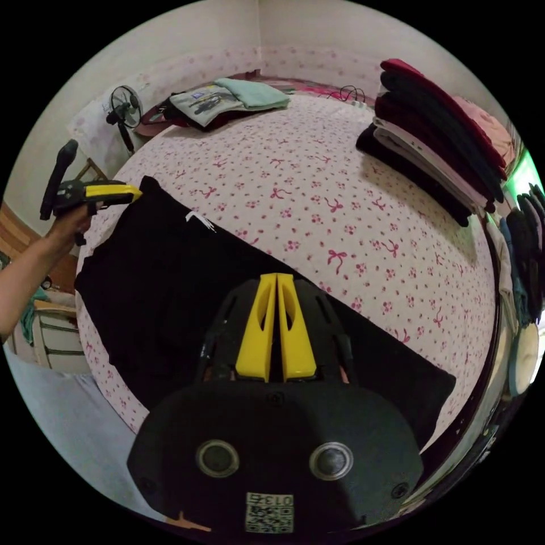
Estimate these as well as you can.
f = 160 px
[INFO] measured depth of point <311, 229>: 194 millimetres
[INFO] d(point <411, 305>, point <183, 200>): 373 millimetres
[INFO] dist point <311, 229> to point <142, 302>: 230 millimetres
[INFO] depth to point <317, 155>: 244 millimetres
